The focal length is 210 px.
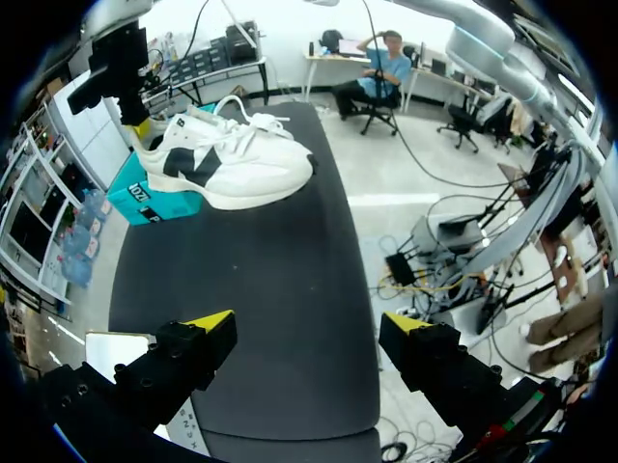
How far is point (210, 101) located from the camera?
8.264 feet

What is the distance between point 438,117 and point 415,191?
2246 mm

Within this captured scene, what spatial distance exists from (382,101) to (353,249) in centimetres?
204.6

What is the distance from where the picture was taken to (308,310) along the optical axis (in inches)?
14.76

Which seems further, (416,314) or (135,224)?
(416,314)

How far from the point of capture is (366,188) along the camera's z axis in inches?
61.14

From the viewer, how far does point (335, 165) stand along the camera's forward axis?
0.583 m

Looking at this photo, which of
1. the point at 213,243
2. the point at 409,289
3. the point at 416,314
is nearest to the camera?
the point at 213,243

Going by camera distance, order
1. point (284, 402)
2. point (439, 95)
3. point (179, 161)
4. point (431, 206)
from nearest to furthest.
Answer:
point (179, 161)
point (284, 402)
point (431, 206)
point (439, 95)

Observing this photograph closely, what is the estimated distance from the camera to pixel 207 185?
237 mm

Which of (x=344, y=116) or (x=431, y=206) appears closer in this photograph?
(x=431, y=206)

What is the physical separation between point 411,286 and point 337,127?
184.5 centimetres

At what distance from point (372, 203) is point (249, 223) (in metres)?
1.188

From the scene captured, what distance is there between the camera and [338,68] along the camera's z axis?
229.3cm

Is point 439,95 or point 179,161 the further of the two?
point 439,95

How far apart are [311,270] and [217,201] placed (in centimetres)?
23.9

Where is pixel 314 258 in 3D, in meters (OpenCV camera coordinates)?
(0.010, 0.045, 0.431)

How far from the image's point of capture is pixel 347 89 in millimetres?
1722

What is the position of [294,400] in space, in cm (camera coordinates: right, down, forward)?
(-2.8, 30.0, 28.3)

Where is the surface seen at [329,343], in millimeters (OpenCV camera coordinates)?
(38, 199, 340)

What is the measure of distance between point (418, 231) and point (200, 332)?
1160 mm

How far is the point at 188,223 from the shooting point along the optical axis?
0.485 m

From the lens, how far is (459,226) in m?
0.902
